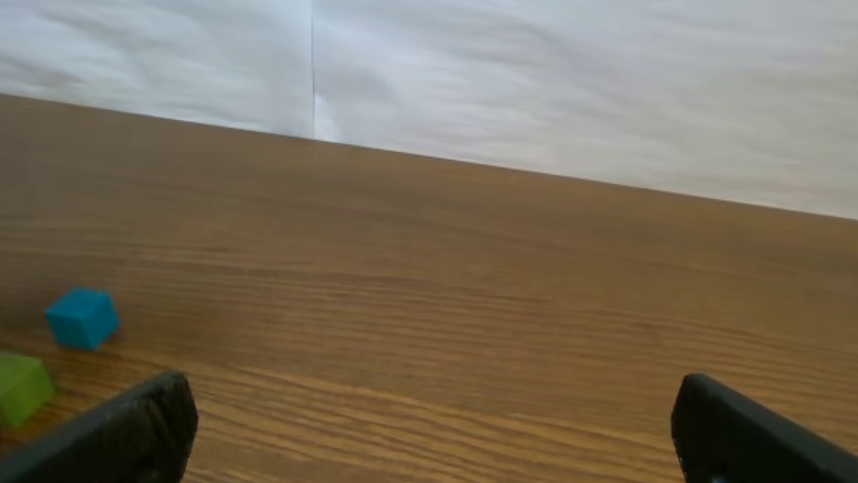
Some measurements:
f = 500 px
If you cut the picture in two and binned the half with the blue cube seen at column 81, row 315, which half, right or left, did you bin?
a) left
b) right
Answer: a
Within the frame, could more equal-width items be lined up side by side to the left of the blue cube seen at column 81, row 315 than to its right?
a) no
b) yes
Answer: a
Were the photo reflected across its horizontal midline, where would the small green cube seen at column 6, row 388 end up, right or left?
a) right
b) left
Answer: b
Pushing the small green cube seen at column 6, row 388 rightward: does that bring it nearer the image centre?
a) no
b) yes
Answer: b
